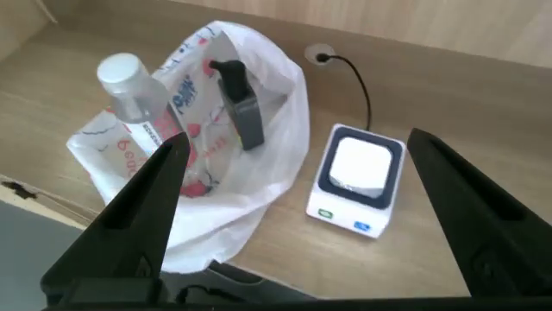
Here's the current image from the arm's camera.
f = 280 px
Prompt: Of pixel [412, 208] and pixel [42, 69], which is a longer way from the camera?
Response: Pixel [42, 69]

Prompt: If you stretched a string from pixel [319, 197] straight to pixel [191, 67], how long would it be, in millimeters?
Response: Approx. 262mm

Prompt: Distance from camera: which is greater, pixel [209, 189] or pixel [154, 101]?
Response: Pixel [209, 189]

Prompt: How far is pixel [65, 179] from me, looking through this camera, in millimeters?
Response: Approx. 413mm

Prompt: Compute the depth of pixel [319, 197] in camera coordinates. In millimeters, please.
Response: Approx. 328mm

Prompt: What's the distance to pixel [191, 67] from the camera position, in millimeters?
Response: Approx. 413mm

